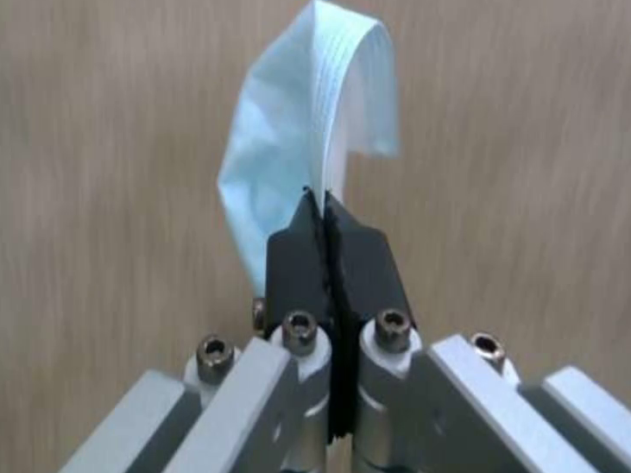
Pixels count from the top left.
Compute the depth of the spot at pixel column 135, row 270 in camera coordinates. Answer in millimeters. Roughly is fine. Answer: 238 mm
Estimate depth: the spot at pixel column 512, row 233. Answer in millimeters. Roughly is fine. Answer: 251 mm
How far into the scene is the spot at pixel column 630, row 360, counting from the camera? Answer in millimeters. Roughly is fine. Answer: 207 mm
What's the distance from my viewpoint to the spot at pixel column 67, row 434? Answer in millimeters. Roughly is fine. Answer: 185 mm
